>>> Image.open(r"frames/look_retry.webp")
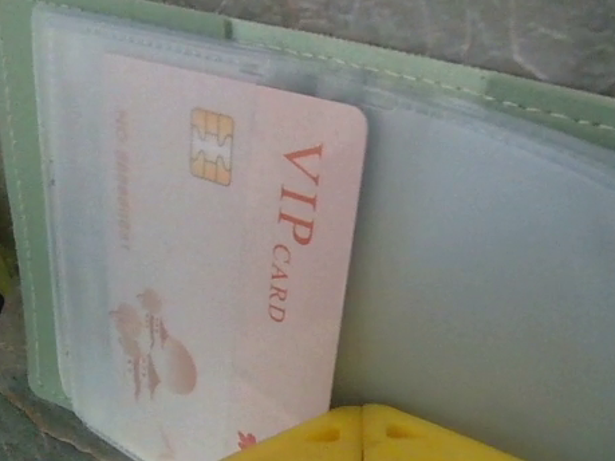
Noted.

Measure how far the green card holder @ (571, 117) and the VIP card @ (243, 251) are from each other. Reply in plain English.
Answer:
The green card holder @ (571, 117) and the VIP card @ (243, 251) are 6 cm apart.
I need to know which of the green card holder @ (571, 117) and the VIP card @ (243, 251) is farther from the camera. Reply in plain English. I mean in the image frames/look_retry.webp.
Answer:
From the camera's viewpoint, the farther of the green card holder @ (571, 117) and the VIP card @ (243, 251) is the VIP card.
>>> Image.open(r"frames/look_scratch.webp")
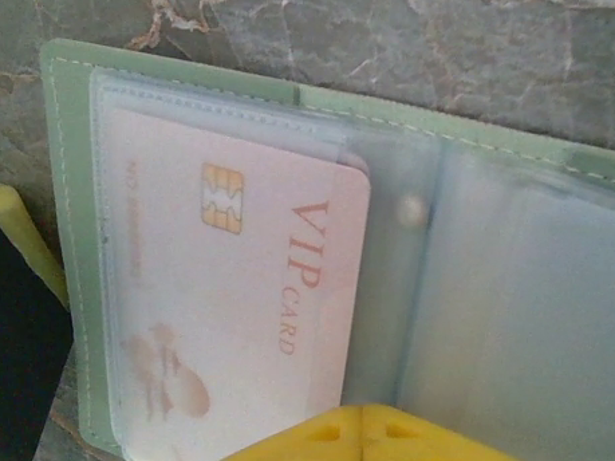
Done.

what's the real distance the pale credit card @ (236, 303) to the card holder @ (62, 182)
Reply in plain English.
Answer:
A string stretched from the pale credit card @ (236, 303) to the card holder @ (62, 182) would measure 6 cm.
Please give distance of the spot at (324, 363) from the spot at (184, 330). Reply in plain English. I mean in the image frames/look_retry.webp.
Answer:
The 3D distance between the spot at (324, 363) and the spot at (184, 330) comes to 3 cm.
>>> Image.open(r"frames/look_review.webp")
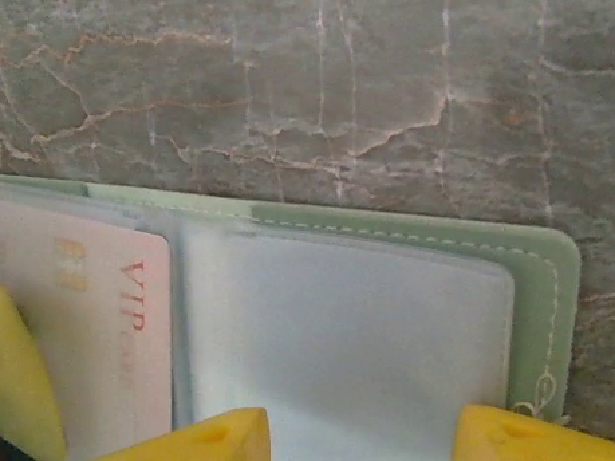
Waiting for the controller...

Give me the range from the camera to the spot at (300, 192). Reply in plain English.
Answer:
Relative to the camera, the spot at (300, 192) sits at a depth of 10 cm.
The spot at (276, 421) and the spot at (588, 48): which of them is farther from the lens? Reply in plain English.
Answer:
Between the spot at (276, 421) and the spot at (588, 48), the one lying at greater depth is the spot at (276, 421).
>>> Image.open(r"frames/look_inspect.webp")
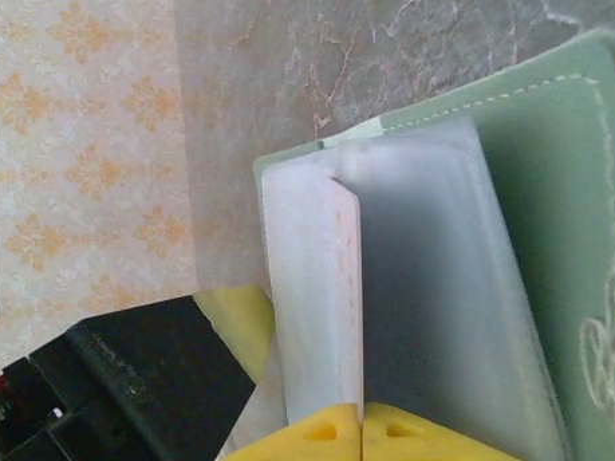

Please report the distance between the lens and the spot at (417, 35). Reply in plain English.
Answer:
The distance from the camera to the spot at (417, 35) comes out to 10 cm.
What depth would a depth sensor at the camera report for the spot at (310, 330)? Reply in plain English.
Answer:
The spot at (310, 330) has a depth from the camera of 16 cm.
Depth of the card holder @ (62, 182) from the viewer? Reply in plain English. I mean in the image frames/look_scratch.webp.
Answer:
Measured from the camera, the card holder @ (62, 182) is 13 cm away.
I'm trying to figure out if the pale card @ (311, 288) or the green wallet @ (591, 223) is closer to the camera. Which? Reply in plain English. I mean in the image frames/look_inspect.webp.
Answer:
Measured from the camera, the closer of the pale card @ (311, 288) and the green wallet @ (591, 223) is the green wallet.
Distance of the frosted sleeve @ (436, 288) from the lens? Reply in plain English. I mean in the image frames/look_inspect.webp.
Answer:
The image puts the frosted sleeve @ (436, 288) at a depth of 9 cm.
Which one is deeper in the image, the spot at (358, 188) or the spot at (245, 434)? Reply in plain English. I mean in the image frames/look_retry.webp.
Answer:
Of the pair the spot at (245, 434) and the spot at (358, 188), the one farther out is the spot at (245, 434).
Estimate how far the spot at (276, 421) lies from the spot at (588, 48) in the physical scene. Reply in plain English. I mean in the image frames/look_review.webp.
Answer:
The Euclidean distance from the spot at (588, 48) to the spot at (276, 421) measures 9 cm.
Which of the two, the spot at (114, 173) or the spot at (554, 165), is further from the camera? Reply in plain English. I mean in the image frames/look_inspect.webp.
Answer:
Of the two, the spot at (114, 173) and the spot at (554, 165), the farther is the spot at (114, 173).
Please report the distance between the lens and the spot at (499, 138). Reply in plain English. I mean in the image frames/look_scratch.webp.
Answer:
The range from the camera to the spot at (499, 138) is 7 cm.
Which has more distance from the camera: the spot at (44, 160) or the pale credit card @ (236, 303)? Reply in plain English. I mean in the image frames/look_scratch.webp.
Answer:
Comparing the spot at (44, 160) and the pale credit card @ (236, 303), the more distant object is the spot at (44, 160).
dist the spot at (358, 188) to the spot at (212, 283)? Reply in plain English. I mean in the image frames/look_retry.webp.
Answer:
A string stretched from the spot at (358, 188) to the spot at (212, 283) would measure 4 cm.
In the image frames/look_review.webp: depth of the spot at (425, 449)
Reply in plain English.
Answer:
The distance from the camera to the spot at (425, 449) is 10 cm.
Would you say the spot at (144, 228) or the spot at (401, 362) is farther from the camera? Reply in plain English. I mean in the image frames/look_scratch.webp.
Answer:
Given the spot at (144, 228) and the spot at (401, 362), the farther one from the lens is the spot at (144, 228).
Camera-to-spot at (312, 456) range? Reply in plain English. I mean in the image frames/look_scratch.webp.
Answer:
From the lens, the spot at (312, 456) is about 7 cm away.
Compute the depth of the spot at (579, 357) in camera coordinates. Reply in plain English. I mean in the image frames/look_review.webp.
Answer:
Seen from the camera, the spot at (579, 357) lies at a depth of 8 cm.
